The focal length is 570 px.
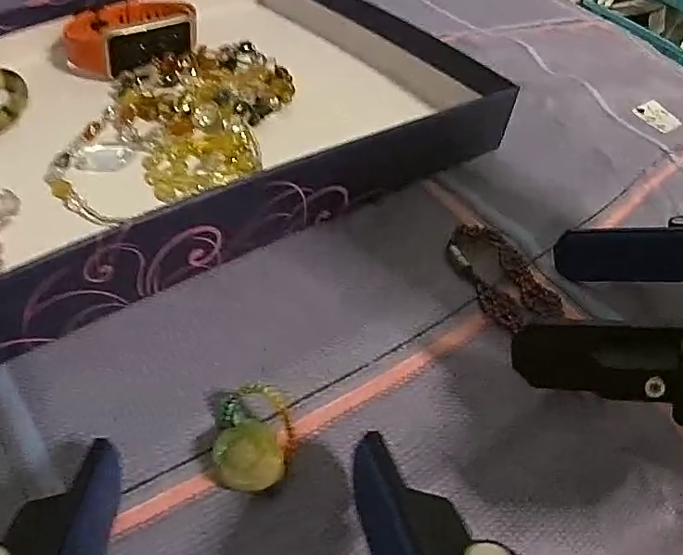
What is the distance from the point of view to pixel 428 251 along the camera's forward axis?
0.628 feet

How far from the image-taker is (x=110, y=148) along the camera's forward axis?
0.651ft

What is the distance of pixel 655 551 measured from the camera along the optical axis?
0.13 metres

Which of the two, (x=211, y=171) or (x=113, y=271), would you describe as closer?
(x=113, y=271)

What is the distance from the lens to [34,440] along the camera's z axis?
12.0 centimetres

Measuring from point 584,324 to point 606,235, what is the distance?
6.7 cm

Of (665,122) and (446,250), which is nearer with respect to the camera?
(446,250)

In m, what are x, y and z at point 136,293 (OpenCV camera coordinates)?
(-0.057, 0.004, 0.152)

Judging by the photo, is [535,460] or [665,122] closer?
[535,460]

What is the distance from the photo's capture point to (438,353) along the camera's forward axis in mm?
163

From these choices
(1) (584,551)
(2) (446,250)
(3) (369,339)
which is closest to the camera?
(1) (584,551)

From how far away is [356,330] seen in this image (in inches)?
6.39

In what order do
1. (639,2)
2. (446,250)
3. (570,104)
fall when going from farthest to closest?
(639,2) → (570,104) → (446,250)

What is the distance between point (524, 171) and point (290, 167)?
12.4 centimetres

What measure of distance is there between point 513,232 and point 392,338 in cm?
7.5

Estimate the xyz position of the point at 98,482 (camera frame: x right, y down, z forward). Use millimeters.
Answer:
(-45, 39, 95)

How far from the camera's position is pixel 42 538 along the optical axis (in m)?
0.07

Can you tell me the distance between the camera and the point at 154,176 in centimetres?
19.0

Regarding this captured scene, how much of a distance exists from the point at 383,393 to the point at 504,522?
0.05 metres

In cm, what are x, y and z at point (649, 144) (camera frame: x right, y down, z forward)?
(18.0, -7.7, 28.8)

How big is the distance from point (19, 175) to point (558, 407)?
0.20 meters

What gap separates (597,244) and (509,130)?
3.75 inches

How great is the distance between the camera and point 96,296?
0.14m
